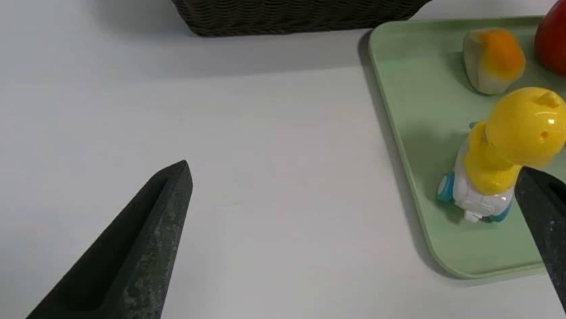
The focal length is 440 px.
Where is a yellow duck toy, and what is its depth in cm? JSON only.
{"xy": [516, 140], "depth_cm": 28.6}
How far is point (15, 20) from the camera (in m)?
0.404
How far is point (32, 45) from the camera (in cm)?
39.4
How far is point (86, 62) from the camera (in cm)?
39.3
